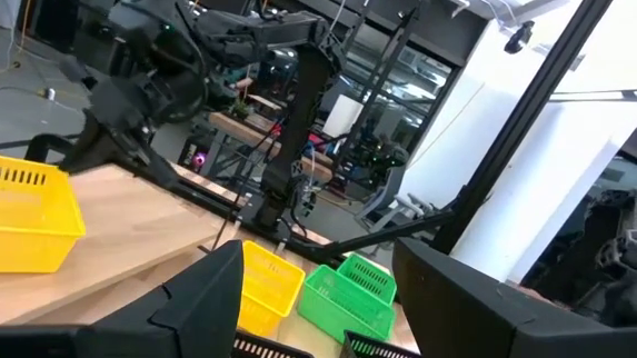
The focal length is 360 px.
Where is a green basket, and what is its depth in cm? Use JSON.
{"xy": [341, 315], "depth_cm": 55.7}
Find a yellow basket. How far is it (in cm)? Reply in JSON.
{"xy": [16, 232], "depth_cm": 30.5}
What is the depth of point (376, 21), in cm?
388.4
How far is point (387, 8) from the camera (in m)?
3.841
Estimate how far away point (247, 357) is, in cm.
40.1
